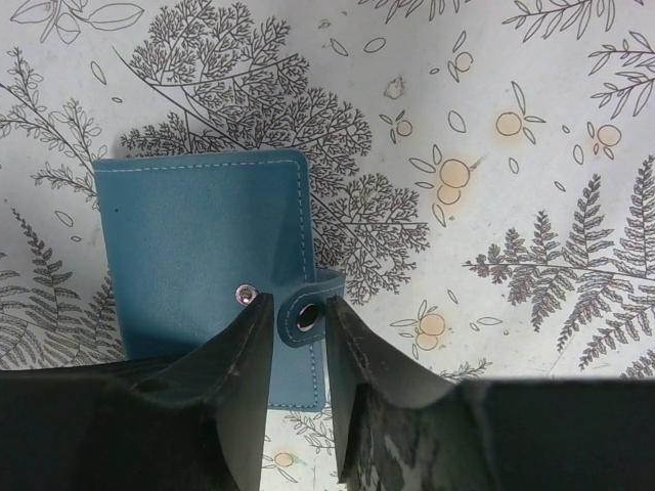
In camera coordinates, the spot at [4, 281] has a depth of 18.2 cm.
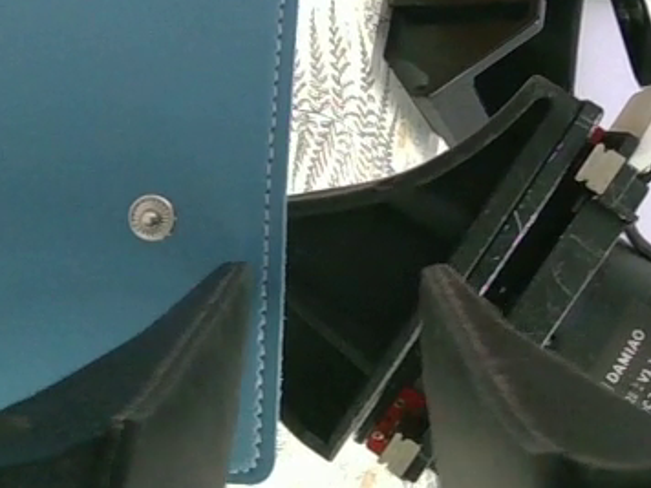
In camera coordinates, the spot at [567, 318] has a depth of 17.7 cm.
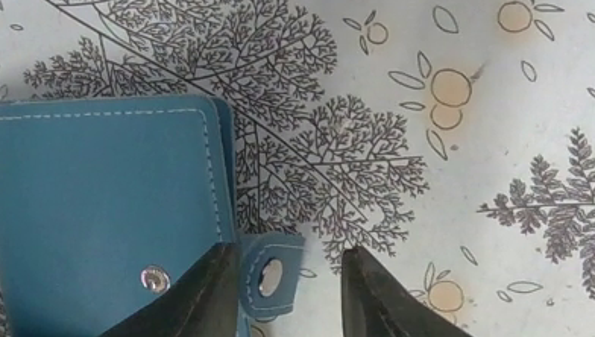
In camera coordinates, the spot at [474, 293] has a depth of 18.8 cm.
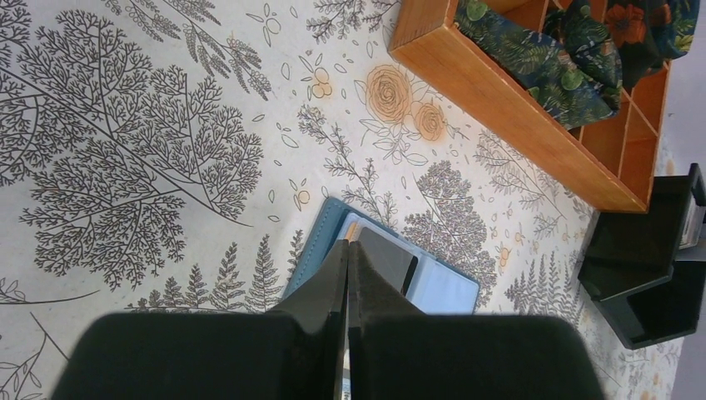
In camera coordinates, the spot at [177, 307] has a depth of 16.9 cm.
